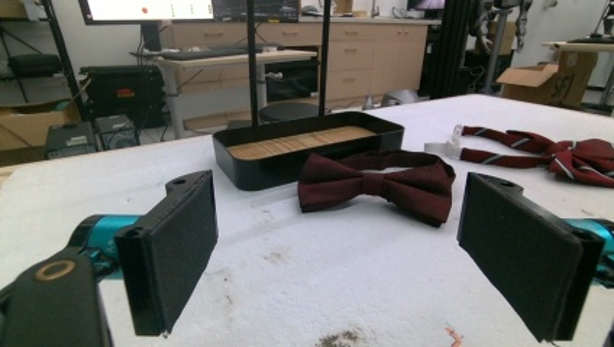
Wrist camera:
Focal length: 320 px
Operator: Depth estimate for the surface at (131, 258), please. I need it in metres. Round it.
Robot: 0.06 m
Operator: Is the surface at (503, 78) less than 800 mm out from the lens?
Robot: no
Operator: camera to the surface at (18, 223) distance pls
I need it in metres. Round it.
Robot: 0.24 m
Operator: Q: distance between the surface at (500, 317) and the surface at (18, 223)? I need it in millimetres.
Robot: 332 mm
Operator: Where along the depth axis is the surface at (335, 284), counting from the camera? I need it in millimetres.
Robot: 183 mm
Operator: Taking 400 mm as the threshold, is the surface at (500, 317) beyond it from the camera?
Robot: no
